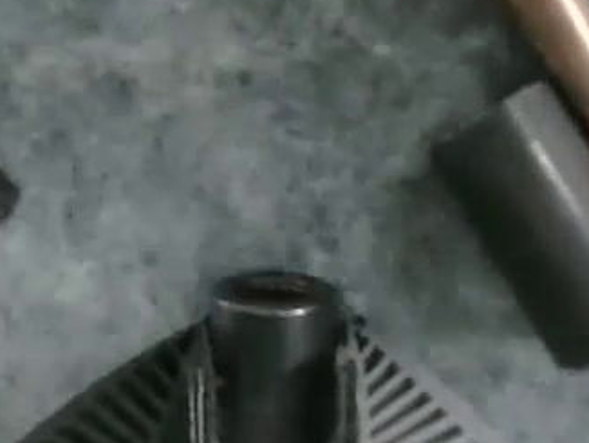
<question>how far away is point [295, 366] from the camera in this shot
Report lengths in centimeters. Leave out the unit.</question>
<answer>11.5</answer>
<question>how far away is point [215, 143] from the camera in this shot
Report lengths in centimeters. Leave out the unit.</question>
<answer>12.9</answer>
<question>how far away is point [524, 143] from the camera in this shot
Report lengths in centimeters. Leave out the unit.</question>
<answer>10.9</answer>
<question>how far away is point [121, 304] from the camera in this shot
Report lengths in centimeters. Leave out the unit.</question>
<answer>13.5</answer>
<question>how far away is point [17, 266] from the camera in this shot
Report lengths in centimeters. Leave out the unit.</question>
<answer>13.8</answer>
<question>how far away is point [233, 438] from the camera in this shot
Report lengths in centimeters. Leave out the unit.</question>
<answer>11.9</answer>
